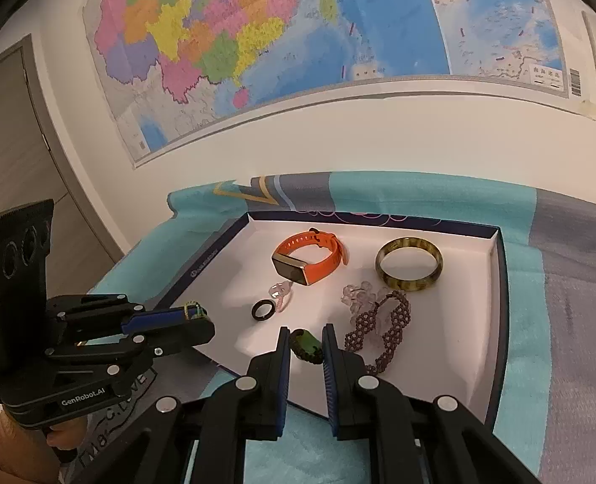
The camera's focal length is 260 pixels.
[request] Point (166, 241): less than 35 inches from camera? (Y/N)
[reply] Y
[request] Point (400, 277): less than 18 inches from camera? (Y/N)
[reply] Y
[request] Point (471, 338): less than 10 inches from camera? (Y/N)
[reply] Y
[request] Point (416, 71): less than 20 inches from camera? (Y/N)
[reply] Y
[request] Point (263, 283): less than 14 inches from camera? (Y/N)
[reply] Y
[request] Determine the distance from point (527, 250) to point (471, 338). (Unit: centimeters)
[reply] 12.0 centimeters
